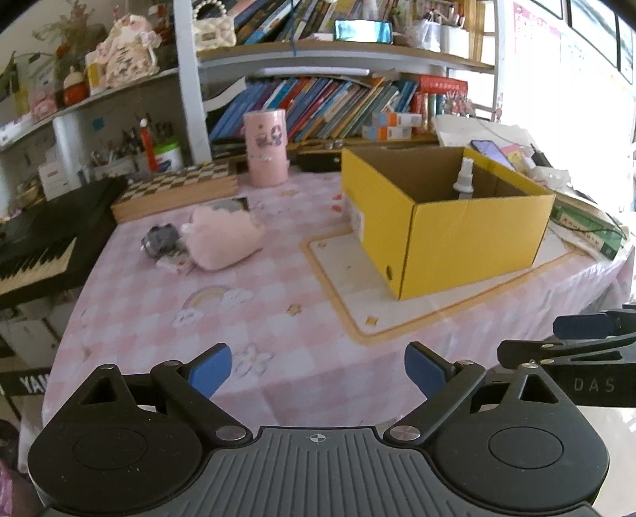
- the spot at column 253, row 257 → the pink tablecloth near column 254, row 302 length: 3.6 inches
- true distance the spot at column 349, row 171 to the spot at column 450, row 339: 10.4 inches
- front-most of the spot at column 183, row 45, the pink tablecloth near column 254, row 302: the pink tablecloth near column 254, row 302
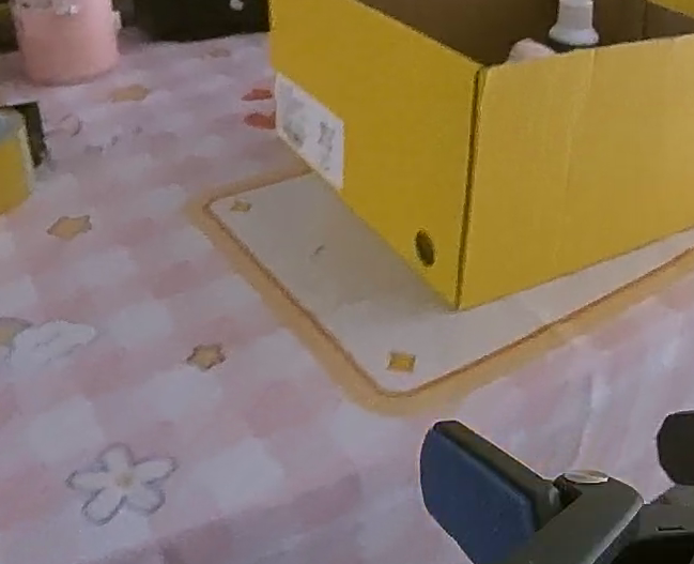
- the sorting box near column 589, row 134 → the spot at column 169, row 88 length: 14.4 inches
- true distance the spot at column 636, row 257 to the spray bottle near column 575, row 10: 6.6 inches
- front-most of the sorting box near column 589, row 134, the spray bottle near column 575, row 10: the sorting box
